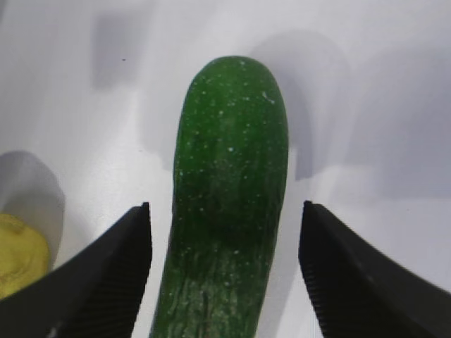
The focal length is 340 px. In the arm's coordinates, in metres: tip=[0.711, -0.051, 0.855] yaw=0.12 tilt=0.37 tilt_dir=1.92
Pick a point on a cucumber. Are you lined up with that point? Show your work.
Cucumber: pixel (229, 204)
Where the gripper would land: (223, 228)
Offset right in the picture ~ 0.002 m
Offset up in the picture ~ 0.009 m
Picture right, in the arm's axes = (cos(yaw), sin(yaw)) = (cos(0.12), sin(0.12)) = (0.993, 0.120)
Picture up, in the arm's axes = (-sin(yaw), cos(yaw)) = (-0.120, 0.993)
Move = offset right * picture right + offset up * picture up = 0.002 * (0.993, 0.120) + 0.009 * (-0.120, 0.993) = (0.001, 0.009) m
Goal = tip + move = (0.711, -0.051) + (0.001, 0.009) = (0.712, -0.042) m
Distance to move = sqrt(0.001**2 + 0.009**2) = 0.009 m
Lined up (within 0.02 m)? 0.009 < 0.02, so yes
